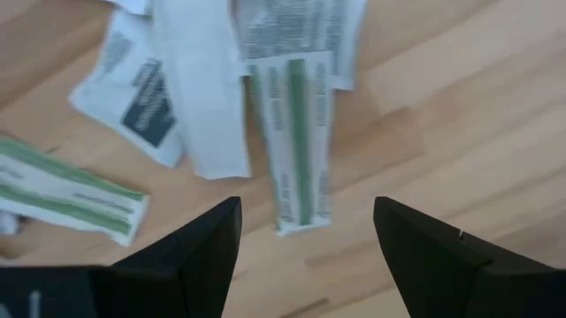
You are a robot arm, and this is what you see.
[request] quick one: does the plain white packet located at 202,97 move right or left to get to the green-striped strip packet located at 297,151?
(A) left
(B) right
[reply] B
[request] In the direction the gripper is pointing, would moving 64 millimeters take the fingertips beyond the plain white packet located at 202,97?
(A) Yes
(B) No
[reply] A
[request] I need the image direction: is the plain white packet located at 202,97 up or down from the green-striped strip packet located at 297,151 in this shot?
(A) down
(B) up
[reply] B
